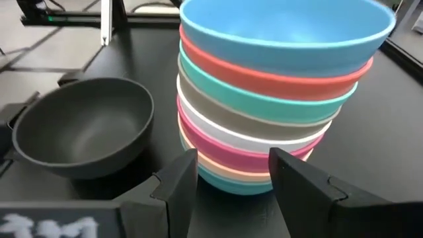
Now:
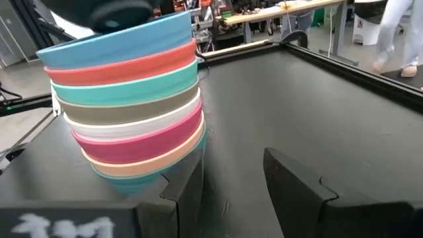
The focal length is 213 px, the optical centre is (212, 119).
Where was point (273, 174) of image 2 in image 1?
on the gripper
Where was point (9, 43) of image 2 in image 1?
out of view
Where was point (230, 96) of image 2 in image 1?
hidden
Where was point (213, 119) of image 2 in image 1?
hidden
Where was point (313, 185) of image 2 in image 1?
on the gripper
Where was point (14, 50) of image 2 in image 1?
out of view
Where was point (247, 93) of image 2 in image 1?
hidden
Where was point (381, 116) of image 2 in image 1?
out of view
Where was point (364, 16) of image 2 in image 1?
out of view
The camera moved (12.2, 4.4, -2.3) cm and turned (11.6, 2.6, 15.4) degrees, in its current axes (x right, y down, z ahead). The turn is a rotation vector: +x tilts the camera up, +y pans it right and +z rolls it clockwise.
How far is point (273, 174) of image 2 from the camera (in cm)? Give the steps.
Match in image 1: it moves with the camera, so can't triangulate
Estimated depth ~ 9.0 cm
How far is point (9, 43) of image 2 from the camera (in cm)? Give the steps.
Match in image 1: out of view, so can't triangulate
Estimated depth ~ 394.7 cm
